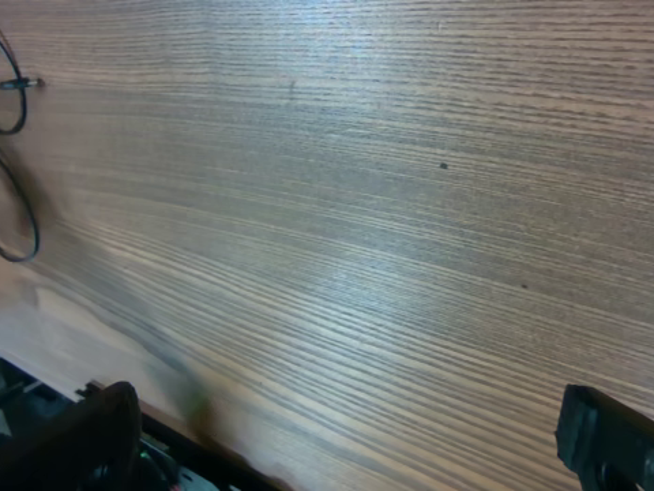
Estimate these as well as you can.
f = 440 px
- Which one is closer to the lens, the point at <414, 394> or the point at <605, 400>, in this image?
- the point at <605, 400>
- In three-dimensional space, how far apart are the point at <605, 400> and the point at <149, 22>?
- about 12.8 inches
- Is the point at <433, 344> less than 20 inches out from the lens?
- yes
